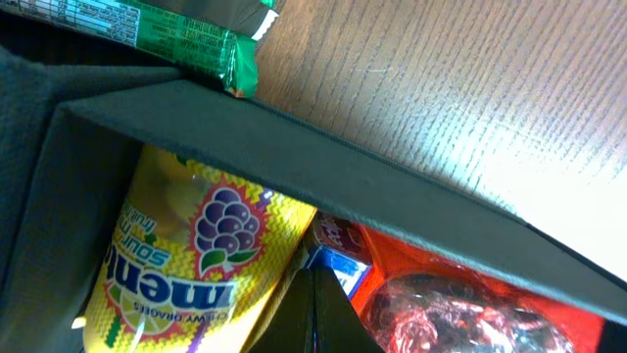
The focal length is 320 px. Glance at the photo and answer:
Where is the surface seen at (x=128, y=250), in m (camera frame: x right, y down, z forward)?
(-0.051, 0.021, 0.088)

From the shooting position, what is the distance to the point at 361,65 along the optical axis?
13.0 centimetres

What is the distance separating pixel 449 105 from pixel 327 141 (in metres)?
0.059

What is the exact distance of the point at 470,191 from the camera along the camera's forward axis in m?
0.155

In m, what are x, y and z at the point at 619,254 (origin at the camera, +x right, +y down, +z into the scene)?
(0.175, 0.045, 0.179)

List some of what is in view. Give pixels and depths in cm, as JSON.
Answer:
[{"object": "green packet", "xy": [186, 34], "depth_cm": 10.1}, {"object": "yellow packet", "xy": [196, 245], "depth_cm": 8.3}]

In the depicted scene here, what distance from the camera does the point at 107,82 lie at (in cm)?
6.3

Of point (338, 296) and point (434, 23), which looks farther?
point (434, 23)

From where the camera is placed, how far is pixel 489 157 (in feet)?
0.492

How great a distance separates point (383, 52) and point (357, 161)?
0.049 meters

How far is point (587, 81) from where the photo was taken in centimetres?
14.3

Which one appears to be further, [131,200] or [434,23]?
[434,23]

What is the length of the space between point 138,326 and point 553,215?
0.193 metres

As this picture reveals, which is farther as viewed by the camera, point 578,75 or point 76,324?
point 578,75

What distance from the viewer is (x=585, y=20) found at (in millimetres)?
134

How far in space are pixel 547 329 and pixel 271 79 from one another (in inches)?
5.46

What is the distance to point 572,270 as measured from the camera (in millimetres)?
108

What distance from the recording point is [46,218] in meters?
0.061
